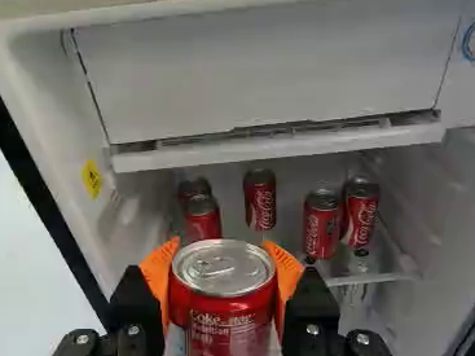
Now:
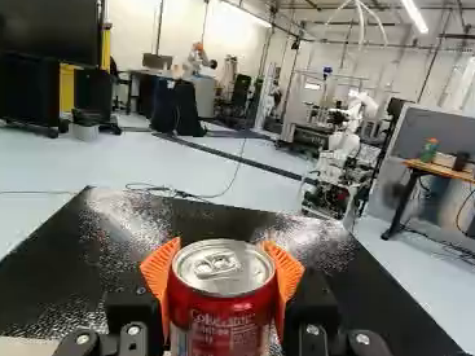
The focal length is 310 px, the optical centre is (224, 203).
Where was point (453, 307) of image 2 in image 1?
out of view
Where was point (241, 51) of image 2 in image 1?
out of view
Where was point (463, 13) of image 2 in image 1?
out of view
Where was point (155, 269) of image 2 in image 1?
moved
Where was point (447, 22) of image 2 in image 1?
out of view
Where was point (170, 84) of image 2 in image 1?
out of view
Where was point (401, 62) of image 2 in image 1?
out of view
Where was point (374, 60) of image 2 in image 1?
out of view
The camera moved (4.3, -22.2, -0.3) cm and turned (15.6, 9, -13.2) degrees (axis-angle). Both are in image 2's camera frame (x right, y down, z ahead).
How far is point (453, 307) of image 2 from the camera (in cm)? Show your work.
In image 1: out of view, so can't triangulate
Estimated depth ≈ 193.5 cm
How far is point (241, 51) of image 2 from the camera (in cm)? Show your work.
In image 1: out of view, so can't triangulate
Estimated depth ≈ 754.2 cm
